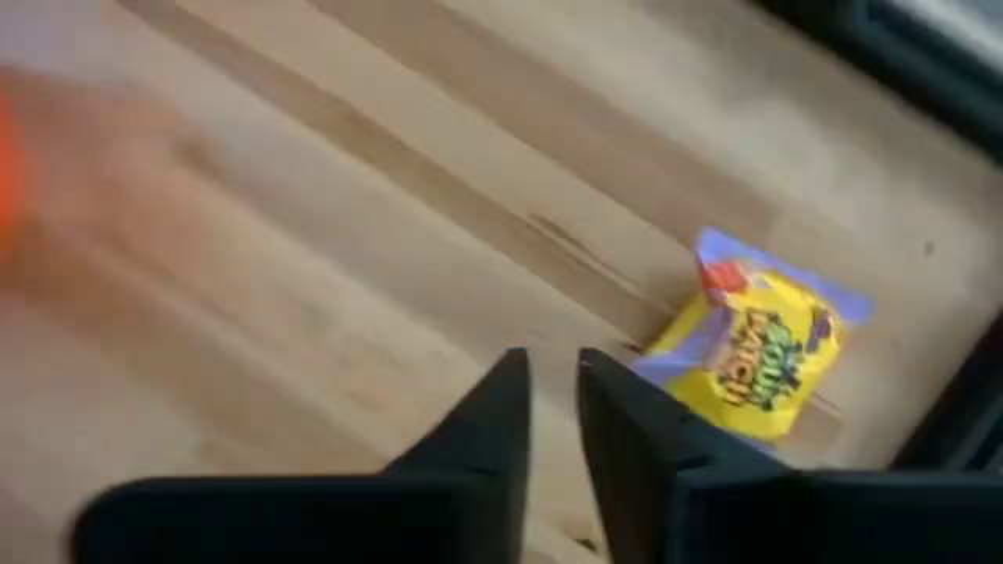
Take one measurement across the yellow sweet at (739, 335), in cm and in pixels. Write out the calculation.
Actual size ≈ 6.2 cm
Edge pixels: (685, 307), (820, 377)
Size in the image = √((820 - 685)² + (377 - 307)²) = 152 px
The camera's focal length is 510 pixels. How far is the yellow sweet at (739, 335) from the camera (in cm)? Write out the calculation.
Distance from the camera = focal length · actual size / size in the image = 510 · 6.2 / 152 = 20.8 cm
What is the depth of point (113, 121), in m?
0.217
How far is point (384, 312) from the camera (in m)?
0.219
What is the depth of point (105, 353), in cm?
22.3
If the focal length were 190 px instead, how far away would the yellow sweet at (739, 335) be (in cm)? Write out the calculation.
Distance from the camera = focal length · actual size / size in the image = 190 · 6.2 / 152 = 7.8 cm
